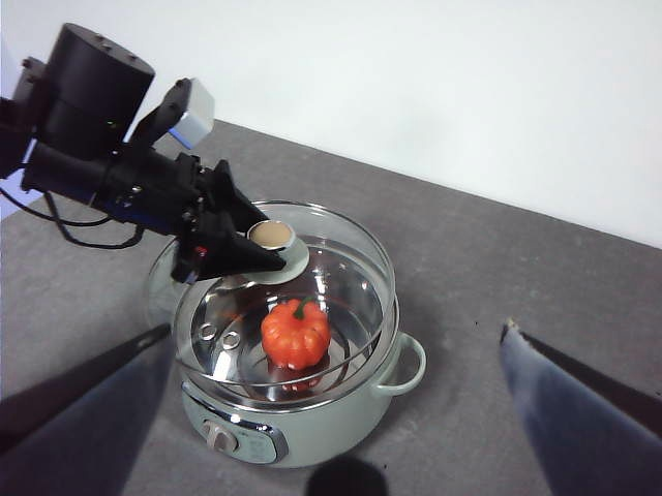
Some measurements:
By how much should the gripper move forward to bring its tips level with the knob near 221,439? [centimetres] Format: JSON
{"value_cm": 22.7}
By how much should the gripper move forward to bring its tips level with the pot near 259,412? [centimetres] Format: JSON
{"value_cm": 21.5}
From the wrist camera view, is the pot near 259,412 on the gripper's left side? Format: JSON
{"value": true}
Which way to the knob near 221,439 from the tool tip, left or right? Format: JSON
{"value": "left"}
